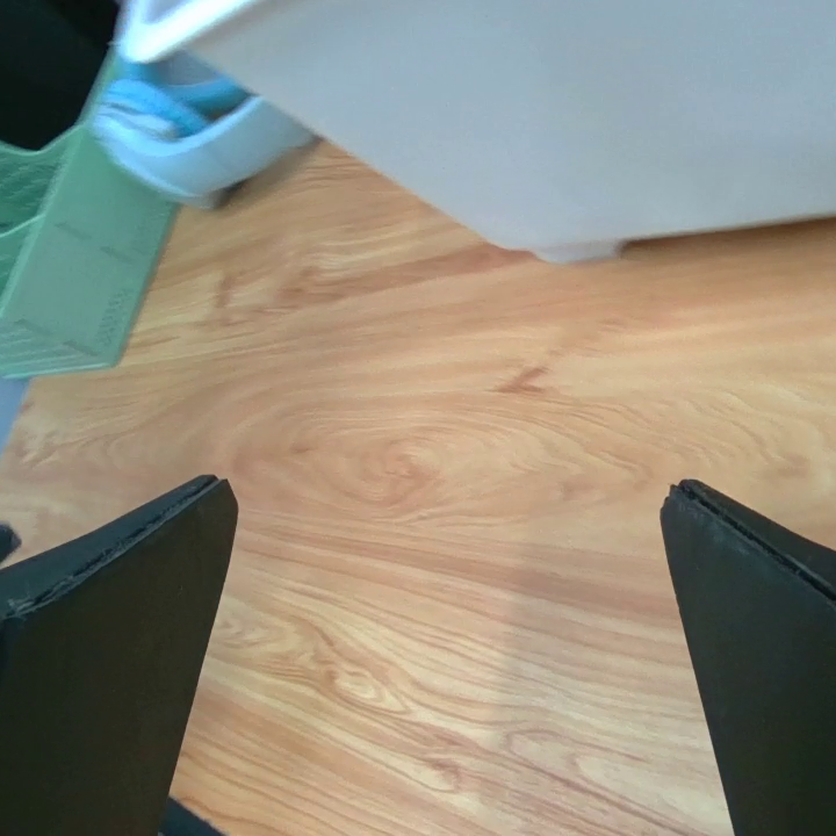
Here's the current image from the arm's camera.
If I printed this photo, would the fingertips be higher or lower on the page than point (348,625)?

Higher

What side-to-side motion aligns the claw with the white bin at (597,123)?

Right by 4.1 cm

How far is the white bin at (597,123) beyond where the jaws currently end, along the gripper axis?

About 10.4 cm

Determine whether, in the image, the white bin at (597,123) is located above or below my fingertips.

Above

